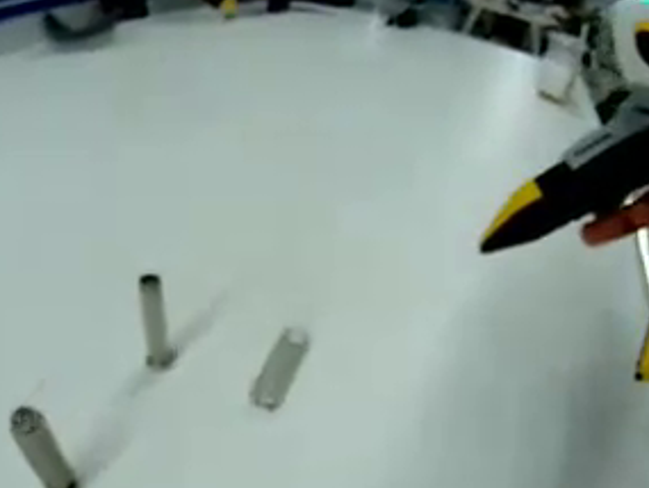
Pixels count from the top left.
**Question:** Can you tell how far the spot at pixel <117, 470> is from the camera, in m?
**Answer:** I'd estimate 0.19 meters.

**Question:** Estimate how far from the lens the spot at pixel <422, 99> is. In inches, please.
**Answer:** About 29 inches from the camera.

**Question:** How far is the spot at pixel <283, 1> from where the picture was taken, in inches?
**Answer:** Its depth is about 55 inches.

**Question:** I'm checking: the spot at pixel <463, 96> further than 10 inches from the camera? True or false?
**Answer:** True

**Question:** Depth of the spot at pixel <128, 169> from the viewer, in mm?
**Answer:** Its depth is about 427 millimeters.

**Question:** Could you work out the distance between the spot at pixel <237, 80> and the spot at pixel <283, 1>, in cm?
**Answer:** Roughly 88 centimeters in a straight line.

